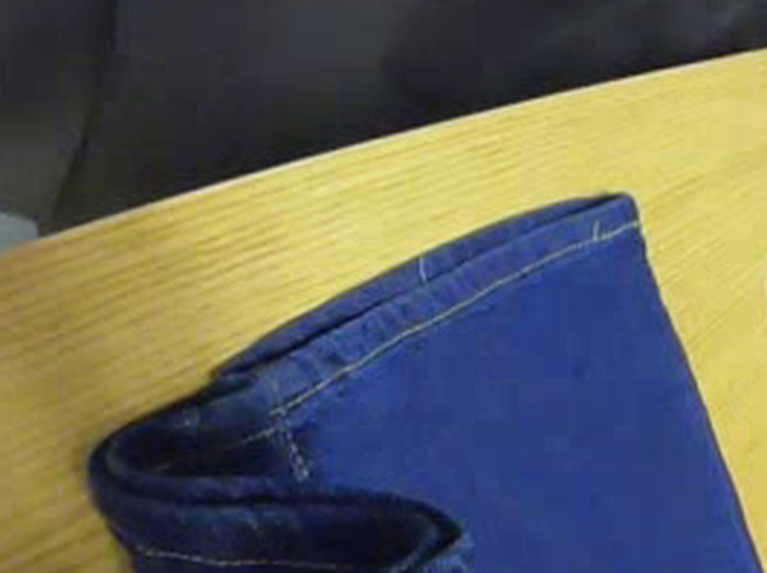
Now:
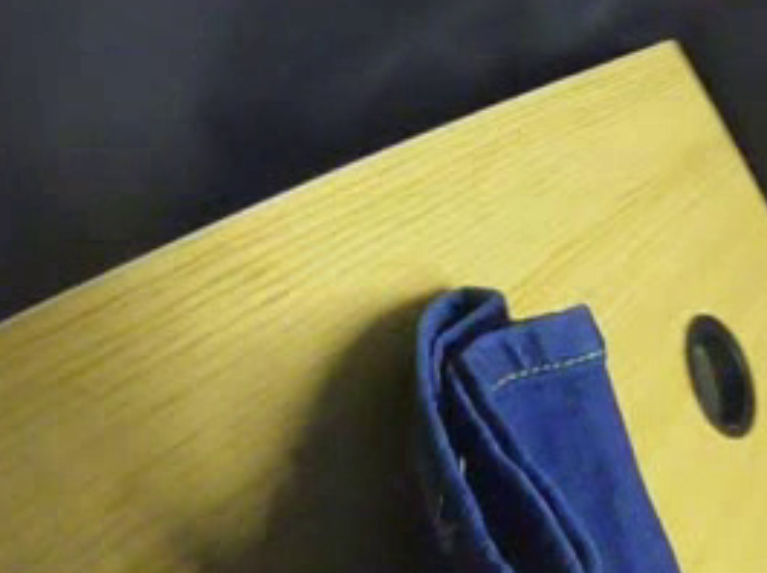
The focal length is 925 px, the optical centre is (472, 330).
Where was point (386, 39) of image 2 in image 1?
[553, 21]
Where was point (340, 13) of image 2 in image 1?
out of view
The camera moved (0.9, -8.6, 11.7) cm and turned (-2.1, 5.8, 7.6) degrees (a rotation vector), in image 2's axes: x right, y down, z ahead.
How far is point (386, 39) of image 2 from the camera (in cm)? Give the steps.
In image 1: (553, 21)
Lens distortion: too large to triangulate
Estimated depth ≈ 50.9 cm
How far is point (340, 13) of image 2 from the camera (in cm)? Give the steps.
In image 1: out of view, so can't triangulate
Estimated depth ≈ 50.0 cm
